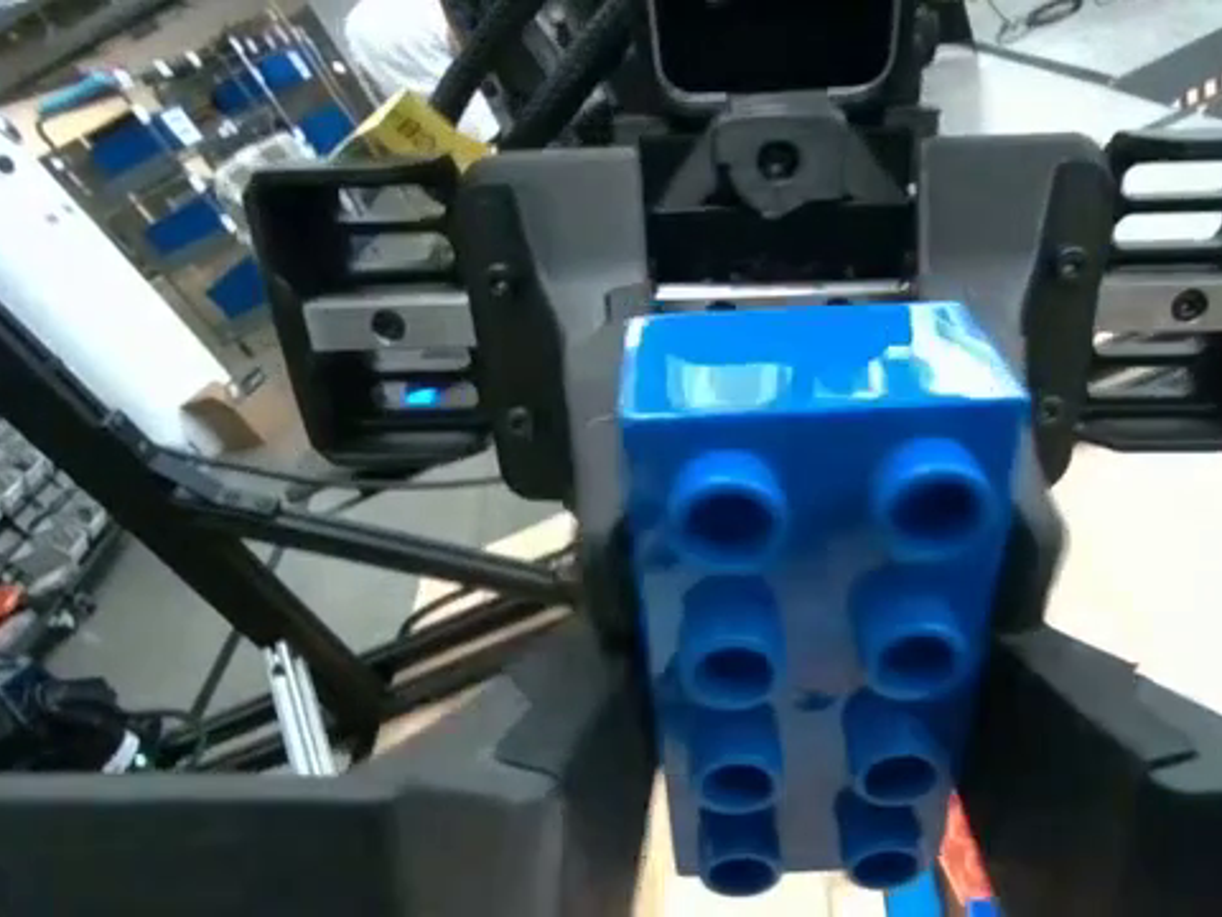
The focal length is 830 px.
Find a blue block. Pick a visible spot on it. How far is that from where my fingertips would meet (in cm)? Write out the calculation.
Where the fingertips would meet: pixel (800, 607), depth ~ 10.9 cm
Blue block: pixel (821, 419), depth ~ 6.8 cm
Forward = object depth - fingertip depth = 6.8 - 10.9 = -4.1 cm
Right of the fingertips ~ -0.2 cm
Down from the fingertips ~ -2.2 cm
Distance = sqrt(forward**2 + right**2 + down**2) = sqrt((-4.1)**2 + (-0.2)**2 + (-2.2)**2) = 4.7 cm
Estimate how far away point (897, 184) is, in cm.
15.1
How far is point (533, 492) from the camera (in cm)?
15.1
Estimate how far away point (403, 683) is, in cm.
64.2
